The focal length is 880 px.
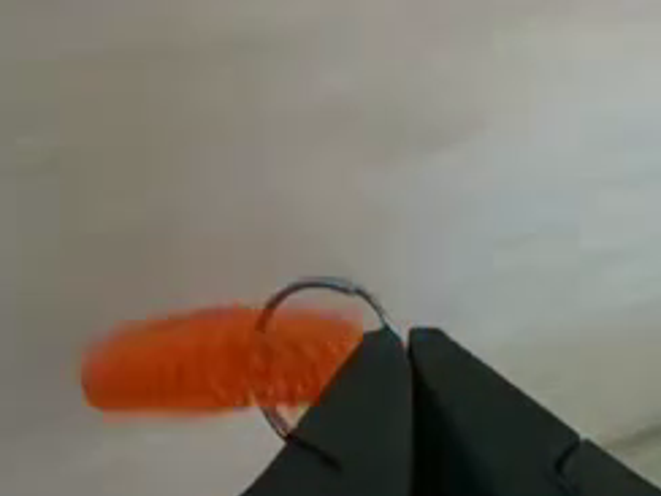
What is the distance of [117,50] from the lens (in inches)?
6.57

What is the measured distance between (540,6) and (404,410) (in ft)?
0.436

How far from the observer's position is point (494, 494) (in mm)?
68

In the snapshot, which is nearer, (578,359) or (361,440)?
(361,440)

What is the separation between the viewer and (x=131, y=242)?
170 mm

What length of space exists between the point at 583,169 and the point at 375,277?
54 millimetres

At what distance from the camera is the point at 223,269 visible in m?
0.175

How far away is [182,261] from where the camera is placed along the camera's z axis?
0.567 feet

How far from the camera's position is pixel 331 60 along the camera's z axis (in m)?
0.178

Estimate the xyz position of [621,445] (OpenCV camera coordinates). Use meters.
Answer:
(0.066, 0.045, 0.201)

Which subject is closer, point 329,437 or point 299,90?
point 329,437

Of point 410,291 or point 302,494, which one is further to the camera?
point 410,291

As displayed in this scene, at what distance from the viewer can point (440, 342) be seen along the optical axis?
0.342ft

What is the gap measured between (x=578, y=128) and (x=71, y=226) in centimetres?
11.0

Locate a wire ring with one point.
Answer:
(318,283)

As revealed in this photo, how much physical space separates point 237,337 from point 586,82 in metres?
0.095

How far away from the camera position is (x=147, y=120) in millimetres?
169

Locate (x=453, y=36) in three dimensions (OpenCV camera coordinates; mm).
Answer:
(26, -45, 185)
